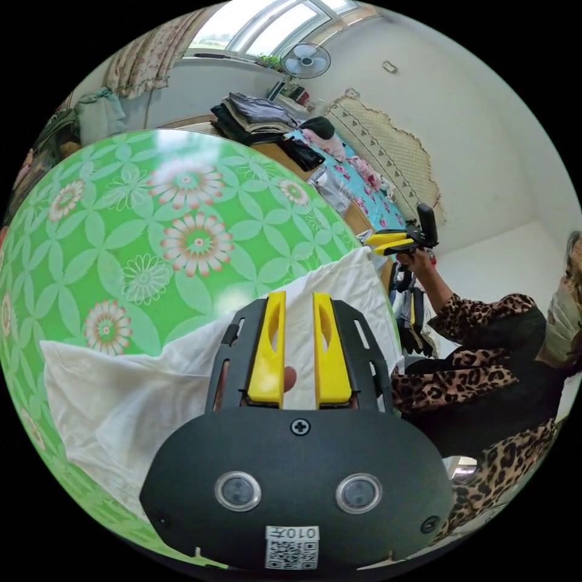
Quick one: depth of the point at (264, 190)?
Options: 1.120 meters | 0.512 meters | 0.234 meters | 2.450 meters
0.234 meters
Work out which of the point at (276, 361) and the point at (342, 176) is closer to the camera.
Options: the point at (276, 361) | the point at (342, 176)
the point at (276, 361)
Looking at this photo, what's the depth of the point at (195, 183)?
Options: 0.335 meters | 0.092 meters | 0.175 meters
0.175 meters
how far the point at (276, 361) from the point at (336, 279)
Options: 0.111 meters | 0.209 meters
0.209 meters
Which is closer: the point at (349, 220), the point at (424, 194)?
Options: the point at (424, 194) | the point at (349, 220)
the point at (349, 220)
